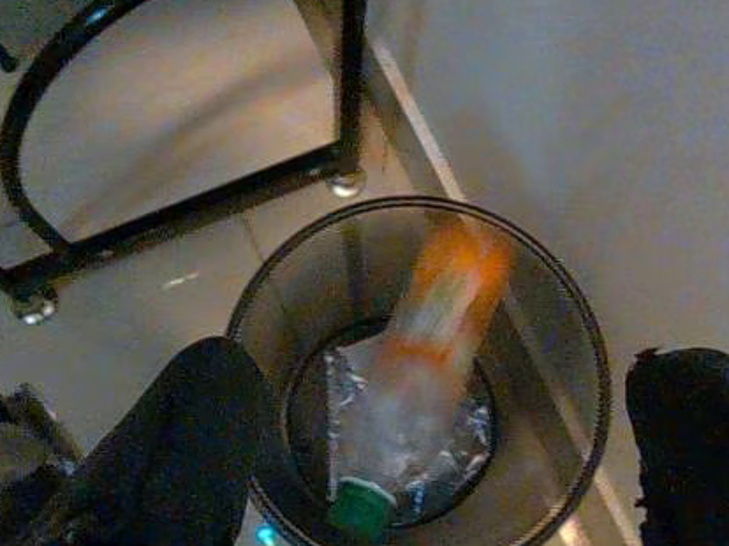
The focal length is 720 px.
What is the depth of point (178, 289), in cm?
69.3
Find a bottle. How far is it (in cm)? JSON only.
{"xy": [402, 421], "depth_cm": 62.4}
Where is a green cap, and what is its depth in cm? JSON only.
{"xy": [363, 509], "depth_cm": 57.2}
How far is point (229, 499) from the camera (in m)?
0.077
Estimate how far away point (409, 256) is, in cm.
58.4
